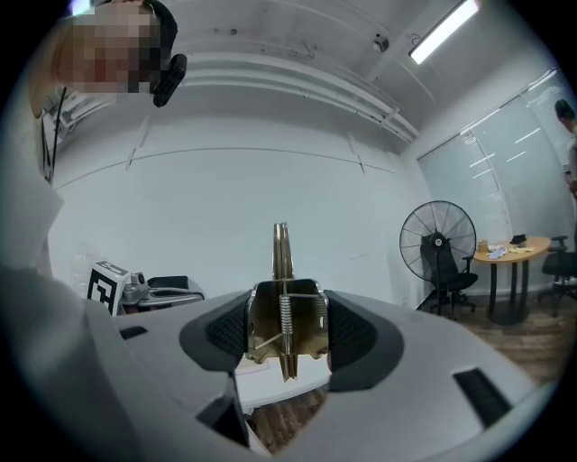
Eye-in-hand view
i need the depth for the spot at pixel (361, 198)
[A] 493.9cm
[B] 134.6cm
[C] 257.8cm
[B] 134.6cm
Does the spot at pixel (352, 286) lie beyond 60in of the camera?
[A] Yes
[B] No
[B] No
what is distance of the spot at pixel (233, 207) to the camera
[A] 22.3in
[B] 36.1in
[B] 36.1in
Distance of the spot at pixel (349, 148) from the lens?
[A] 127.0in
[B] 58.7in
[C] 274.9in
[B] 58.7in
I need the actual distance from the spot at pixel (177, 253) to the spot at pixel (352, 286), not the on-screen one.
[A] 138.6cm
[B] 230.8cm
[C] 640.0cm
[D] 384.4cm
[A] 138.6cm
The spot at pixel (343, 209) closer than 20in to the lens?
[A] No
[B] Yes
[A] No
